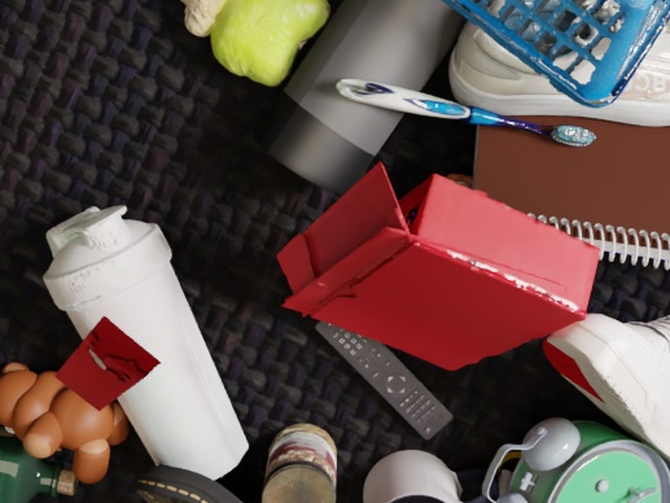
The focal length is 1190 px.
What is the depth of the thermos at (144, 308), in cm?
91.3
